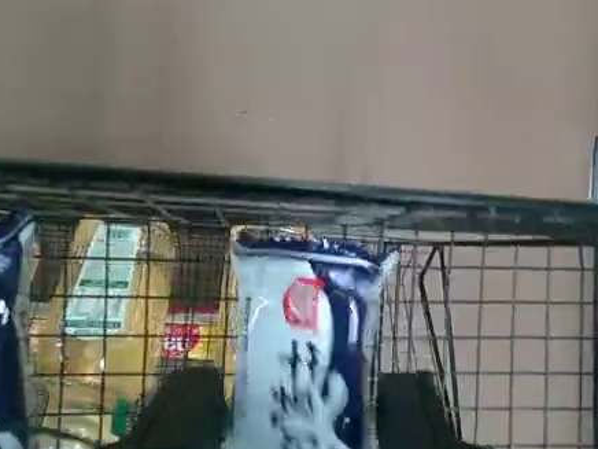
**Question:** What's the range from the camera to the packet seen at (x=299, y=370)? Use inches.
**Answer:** 4.7 inches

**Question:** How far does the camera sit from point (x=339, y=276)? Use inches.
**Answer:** 4.7 inches

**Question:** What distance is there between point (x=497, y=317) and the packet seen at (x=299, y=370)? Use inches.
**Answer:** 19.0 inches

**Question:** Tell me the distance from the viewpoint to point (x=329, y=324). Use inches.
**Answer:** 4.7 inches

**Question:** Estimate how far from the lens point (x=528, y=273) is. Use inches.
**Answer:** 21.8 inches

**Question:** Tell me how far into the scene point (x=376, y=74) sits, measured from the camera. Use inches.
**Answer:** 21.4 inches

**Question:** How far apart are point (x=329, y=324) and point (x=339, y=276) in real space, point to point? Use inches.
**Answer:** 0.4 inches

